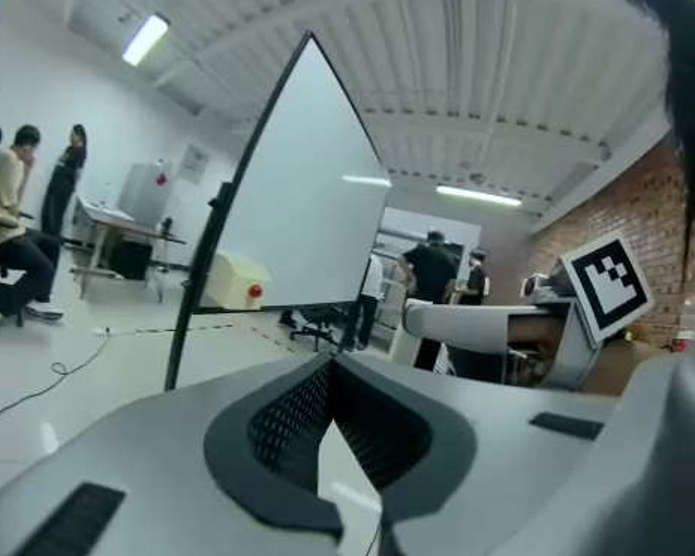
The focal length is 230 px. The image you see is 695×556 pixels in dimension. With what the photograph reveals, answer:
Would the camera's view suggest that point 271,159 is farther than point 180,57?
No

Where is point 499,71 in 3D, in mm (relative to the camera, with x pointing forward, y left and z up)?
(1253, -1362, 1713)

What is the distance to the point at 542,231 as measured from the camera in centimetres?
328.4

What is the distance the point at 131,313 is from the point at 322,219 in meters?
2.067

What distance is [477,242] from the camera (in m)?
3.732

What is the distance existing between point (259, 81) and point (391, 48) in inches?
69.47

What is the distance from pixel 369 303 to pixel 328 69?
94.97 inches

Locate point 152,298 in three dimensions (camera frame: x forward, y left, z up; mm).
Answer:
(2005, 2114, -302)

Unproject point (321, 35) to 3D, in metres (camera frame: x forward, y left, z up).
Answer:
(1.365, 0.218, 2.220)

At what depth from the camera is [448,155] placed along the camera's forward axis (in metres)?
2.819

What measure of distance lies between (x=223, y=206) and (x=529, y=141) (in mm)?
3025

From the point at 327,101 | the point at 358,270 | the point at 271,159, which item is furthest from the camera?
the point at 358,270

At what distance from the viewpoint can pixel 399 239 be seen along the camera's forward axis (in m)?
3.894

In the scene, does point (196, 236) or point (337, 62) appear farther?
point (196, 236)

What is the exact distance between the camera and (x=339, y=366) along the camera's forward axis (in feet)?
0.332

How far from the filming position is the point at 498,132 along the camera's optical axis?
1980mm

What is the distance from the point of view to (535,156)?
214.9 centimetres

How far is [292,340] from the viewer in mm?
2527

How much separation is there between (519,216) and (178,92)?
620.7 centimetres

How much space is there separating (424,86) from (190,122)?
140.14 inches

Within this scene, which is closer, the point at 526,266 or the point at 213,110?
the point at 213,110

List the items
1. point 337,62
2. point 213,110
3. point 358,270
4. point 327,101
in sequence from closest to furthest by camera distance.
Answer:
point 327,101
point 358,270
point 337,62
point 213,110

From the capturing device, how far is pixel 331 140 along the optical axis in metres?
0.767
